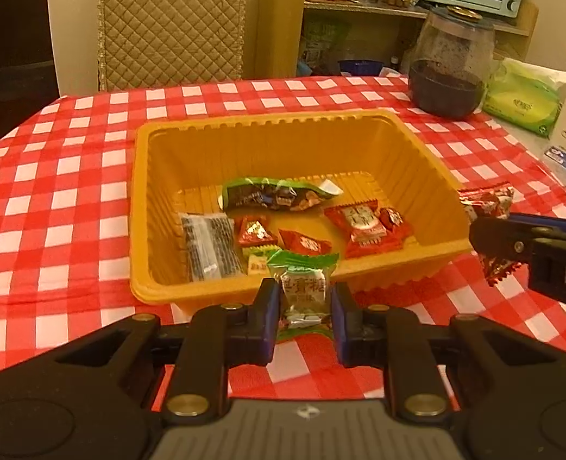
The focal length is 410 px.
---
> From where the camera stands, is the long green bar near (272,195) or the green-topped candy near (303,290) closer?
the green-topped candy
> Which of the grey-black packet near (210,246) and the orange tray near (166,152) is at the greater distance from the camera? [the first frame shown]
the orange tray
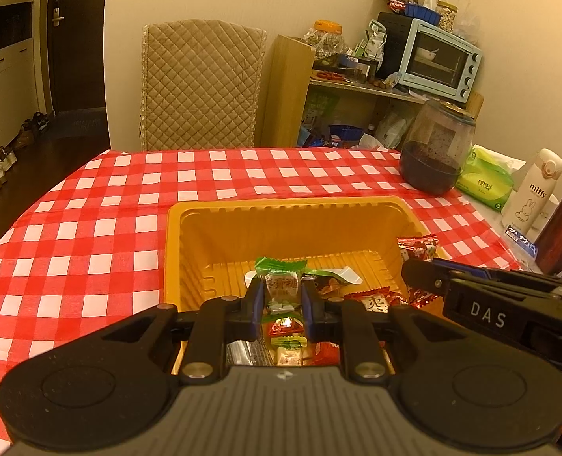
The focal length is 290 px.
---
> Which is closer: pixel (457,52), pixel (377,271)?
pixel (377,271)
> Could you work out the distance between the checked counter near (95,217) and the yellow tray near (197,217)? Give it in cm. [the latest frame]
16.7 centimeters
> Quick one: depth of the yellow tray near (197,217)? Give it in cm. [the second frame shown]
29.1 centimeters
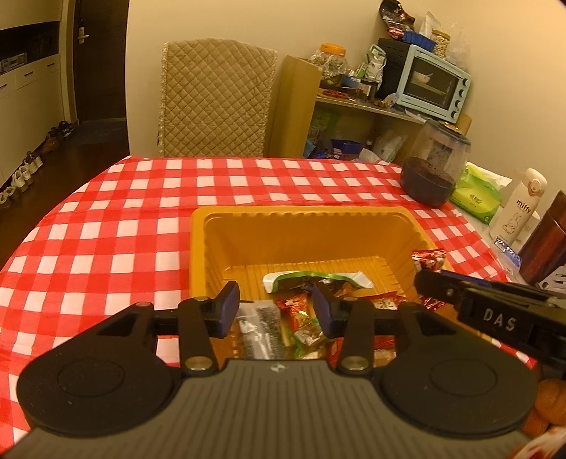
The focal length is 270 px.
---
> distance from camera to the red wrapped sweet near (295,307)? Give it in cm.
25.7 centimeters
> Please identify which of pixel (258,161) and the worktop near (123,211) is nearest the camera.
the worktop near (123,211)
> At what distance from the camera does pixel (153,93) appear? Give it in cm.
101.7 centimeters
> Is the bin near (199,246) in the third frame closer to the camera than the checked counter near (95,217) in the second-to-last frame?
yes
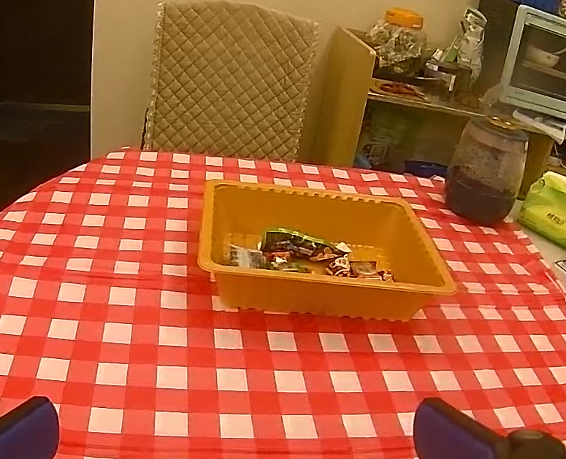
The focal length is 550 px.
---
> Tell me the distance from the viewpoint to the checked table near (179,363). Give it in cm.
50.5 centimeters
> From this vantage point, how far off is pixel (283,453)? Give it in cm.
43.3 centimeters
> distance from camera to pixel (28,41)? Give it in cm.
300.6 centimeters
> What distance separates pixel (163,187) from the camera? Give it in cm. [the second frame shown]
40.7 centimeters
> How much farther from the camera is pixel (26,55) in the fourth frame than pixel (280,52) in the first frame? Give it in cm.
191.9 centimeters
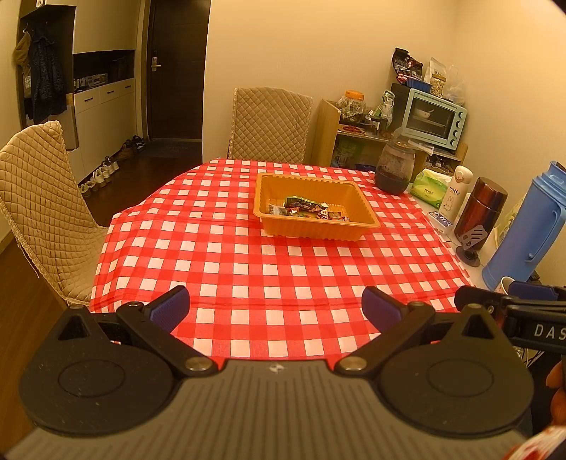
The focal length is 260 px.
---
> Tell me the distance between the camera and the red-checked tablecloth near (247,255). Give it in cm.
53.3 centimeters
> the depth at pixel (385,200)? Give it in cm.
80.9 centimeters
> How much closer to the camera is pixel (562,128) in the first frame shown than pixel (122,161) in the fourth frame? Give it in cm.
35.6 centimeters
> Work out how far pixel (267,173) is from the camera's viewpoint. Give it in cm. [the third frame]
47.5 centimeters
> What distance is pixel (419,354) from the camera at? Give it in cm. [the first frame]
7.7 centimeters
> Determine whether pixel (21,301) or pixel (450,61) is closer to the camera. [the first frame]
pixel (21,301)
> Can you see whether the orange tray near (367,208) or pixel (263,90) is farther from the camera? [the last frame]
pixel (263,90)
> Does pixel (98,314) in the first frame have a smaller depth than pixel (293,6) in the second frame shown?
yes
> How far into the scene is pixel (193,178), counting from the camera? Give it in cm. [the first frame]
40.9 centimeters
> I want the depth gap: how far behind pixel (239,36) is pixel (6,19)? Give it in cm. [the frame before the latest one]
150.2 centimeters
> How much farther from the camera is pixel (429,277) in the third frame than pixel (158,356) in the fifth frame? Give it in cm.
12.0 centimeters
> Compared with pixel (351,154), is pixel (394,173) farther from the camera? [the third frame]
no
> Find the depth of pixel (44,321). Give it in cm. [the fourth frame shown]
51.9 centimeters
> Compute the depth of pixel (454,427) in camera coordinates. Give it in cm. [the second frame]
3.8 centimeters
